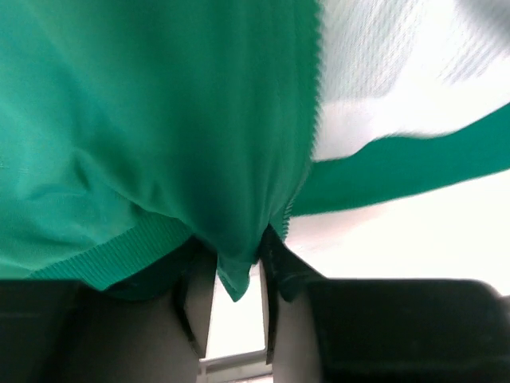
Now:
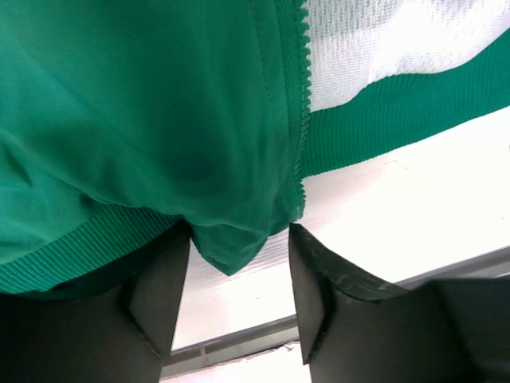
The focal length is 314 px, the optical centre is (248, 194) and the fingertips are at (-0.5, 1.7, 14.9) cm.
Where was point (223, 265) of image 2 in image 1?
[232, 288]
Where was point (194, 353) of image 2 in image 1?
[195, 372]
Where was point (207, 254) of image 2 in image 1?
[222, 272]
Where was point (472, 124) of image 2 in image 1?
[470, 184]
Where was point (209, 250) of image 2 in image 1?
[224, 269]
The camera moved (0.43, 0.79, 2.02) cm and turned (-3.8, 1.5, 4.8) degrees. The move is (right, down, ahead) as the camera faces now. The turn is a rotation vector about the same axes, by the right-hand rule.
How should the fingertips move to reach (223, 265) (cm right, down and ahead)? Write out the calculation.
Match in image 1: (232, 288)
Lens distortion: small
Corrected for the turn = (232, 288) rotated by (3.8, -1.5, -4.8) degrees = (231, 267)
Parallax in x = 231 − 223 = 8 px, too small to triangulate
Depth ≈ 15.6 cm
Right of the camera = (x − centre x) × depth ÷ focal length = (223 − 248) × 15.6 ÷ 314 = -1.2 cm
Down from the camera = (y − centre y) × depth ÷ focal length = (265 − 194) × 15.6 ÷ 314 = 3.5 cm
From the fingertips = (right, down, depth) − fingertips = (-1.2, 3.5, 15.6) − (-0.5, 1.7, 14.9) = (-0.7, 1.8, 0.7) cm
Between the fingers? maybe
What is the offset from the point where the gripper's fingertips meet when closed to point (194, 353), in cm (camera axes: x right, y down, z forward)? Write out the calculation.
Match in image 1: (195, 372)
Lens distortion: small
Corrected for the turn = (195, 372) rotated by (3.8, -1.5, -4.8) degrees = (202, 350)
Parallax in x = 202 − 194 = 8 px, too small to triangulate
Depth ≈ 25.0 cm
Right of the camera ≈ -4.4 cm
Down from the camera ≈ 12.8 cm
From the fingertips = (right, down, depth) − fingertips = (-4.4, 12.8, 25.0) − (-0.5, 1.7, 14.9) = (-3.9, 11.1, 10.1) cm
Between the fingers? no
